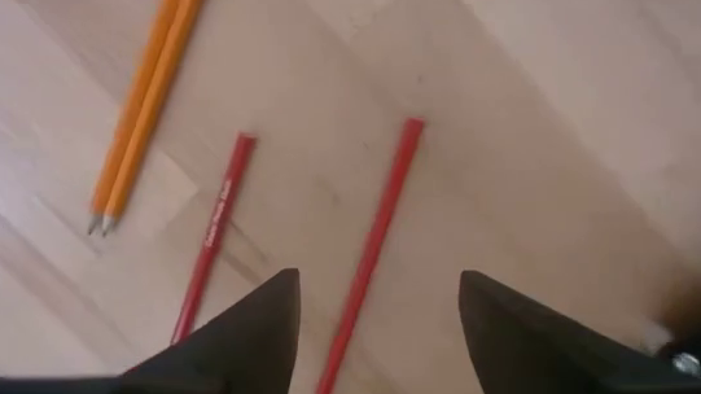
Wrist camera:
Pushed sideways the short way to the frame's border, which border does the thin orange wooden pencil at [166, 11] hit, left or right?
A: left
B: right
-> A
In standard image coordinates, is the x value of the thin orange wooden pencil at [166, 11] greater than half the image width?
A: yes
B: no
-> B
Scanning the photo bottom row first and moving up, which gets encountered earlier, the thin orange wooden pencil at [166, 11] or the red pencil at [415, 125]?
A: the thin orange wooden pencil
B: the red pencil
-> B
